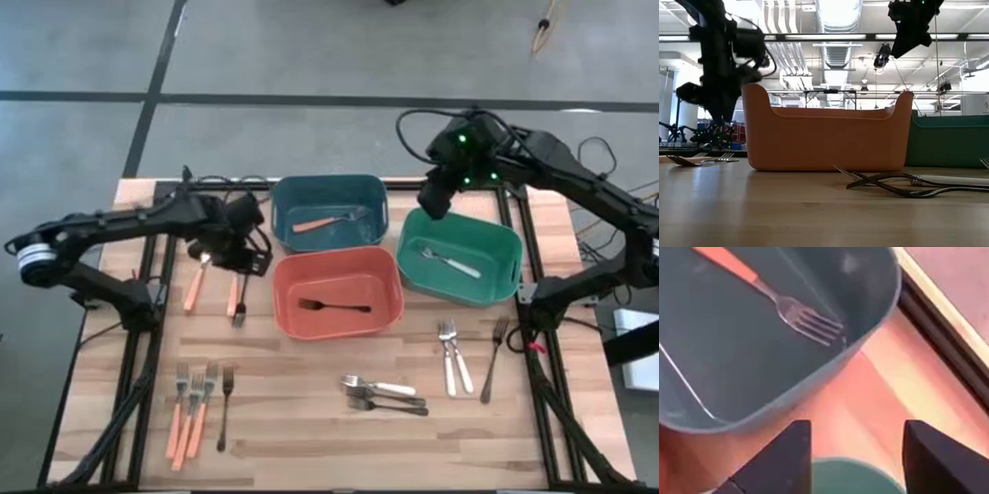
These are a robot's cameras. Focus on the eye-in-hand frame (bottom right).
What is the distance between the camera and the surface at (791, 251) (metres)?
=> about 0.429 metres
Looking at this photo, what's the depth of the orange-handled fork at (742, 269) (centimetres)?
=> about 42.2 centimetres
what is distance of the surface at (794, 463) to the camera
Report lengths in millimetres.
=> about 82 millimetres
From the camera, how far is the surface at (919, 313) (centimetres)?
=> about 40.7 centimetres
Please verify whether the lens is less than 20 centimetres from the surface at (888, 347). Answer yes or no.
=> no
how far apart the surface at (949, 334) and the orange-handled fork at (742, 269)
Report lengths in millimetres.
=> about 193 millimetres
